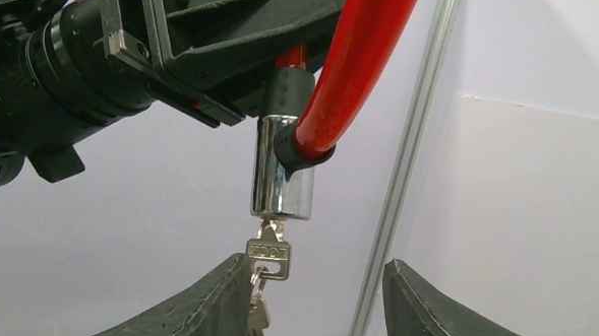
fingertips → the chrome lock barrel at pixel (283, 177): 0.040 m
L/R offset to the small metal key at pixel (267, 255): left: 0.019 m
tool tip to the small metal key at pixel (267, 255) along axis: 0.016 m
